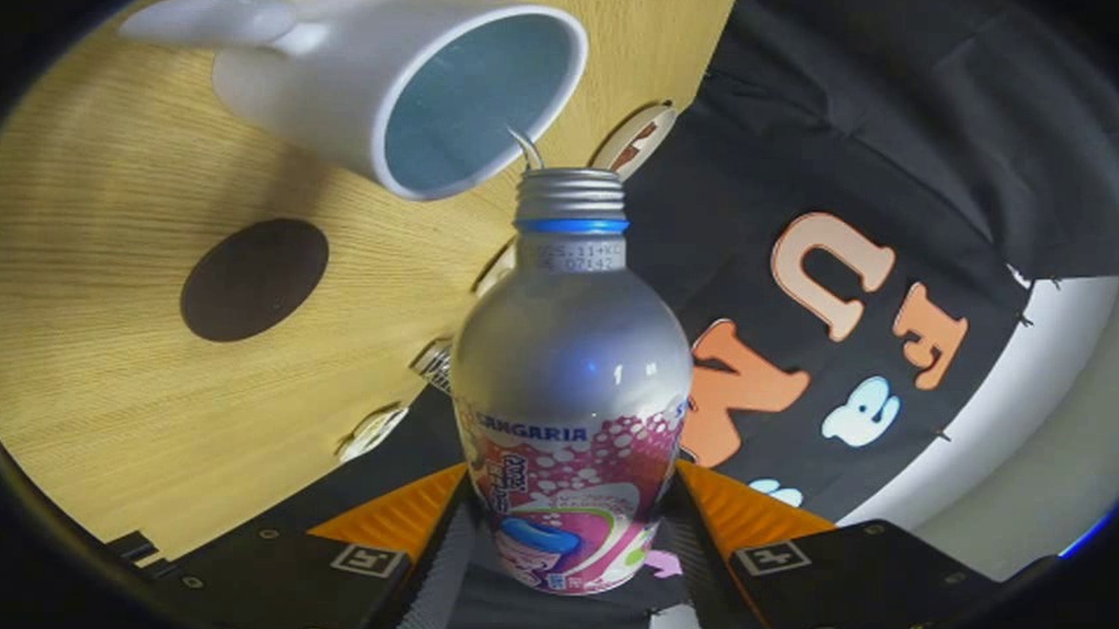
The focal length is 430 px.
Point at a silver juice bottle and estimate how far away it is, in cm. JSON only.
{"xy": [569, 375], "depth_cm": 9.0}
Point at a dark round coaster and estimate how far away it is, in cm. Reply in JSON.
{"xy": [254, 279], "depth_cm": 21.5}
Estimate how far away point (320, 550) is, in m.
0.068
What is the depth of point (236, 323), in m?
0.225
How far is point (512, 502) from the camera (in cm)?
10.6
